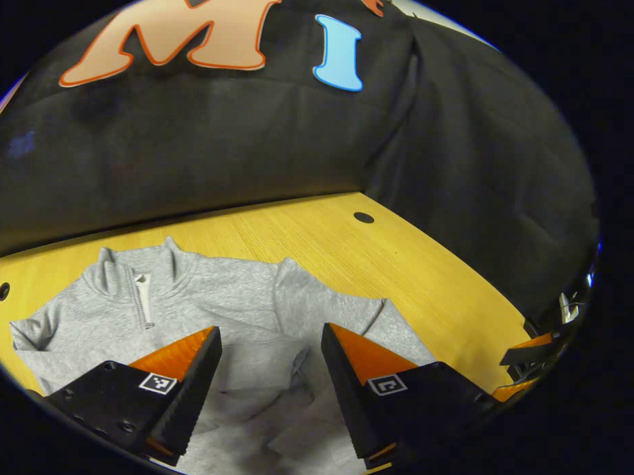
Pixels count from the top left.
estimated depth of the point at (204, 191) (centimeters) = 33
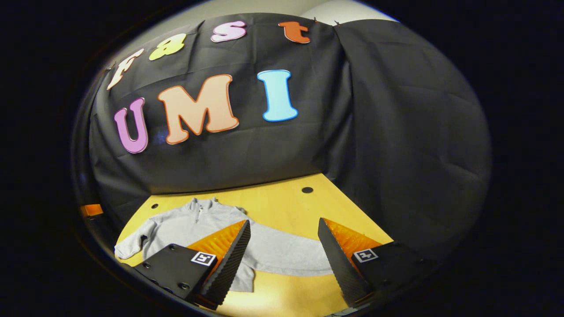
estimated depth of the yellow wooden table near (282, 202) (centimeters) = 58
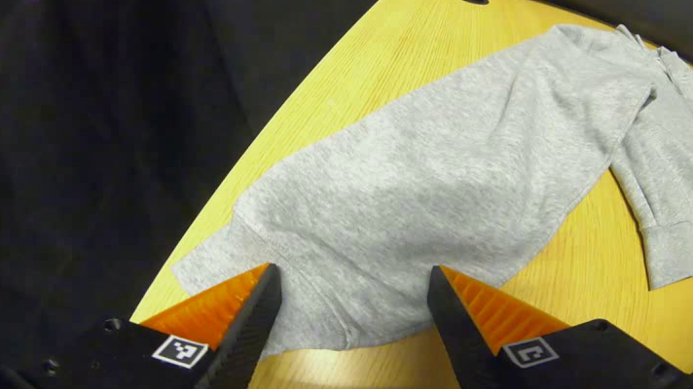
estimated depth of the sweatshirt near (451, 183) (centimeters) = 17
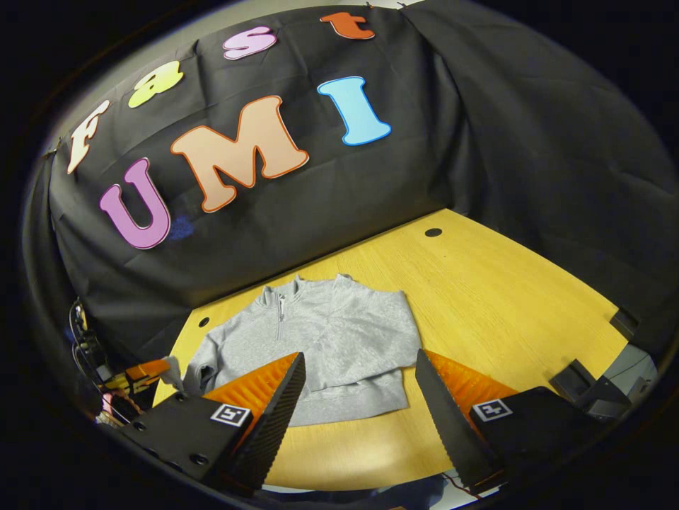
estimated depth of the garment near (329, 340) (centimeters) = 38
